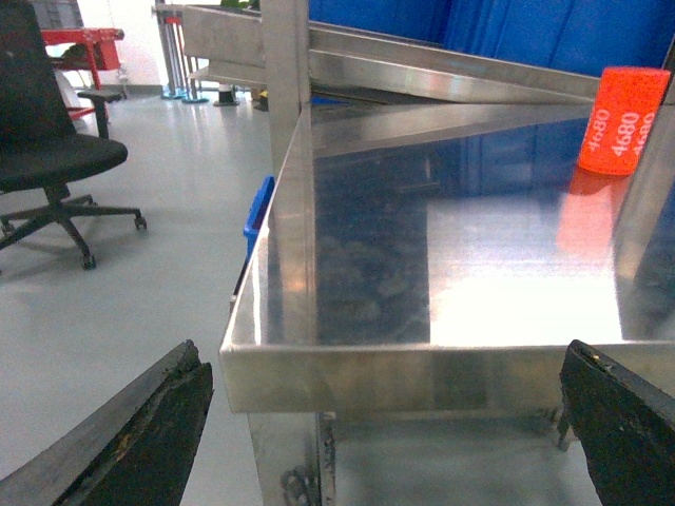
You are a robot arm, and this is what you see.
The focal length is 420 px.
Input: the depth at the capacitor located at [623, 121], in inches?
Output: Roughly 14.4 inches from the viewpoint.
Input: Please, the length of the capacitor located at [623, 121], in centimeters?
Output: close to 9.3 centimeters
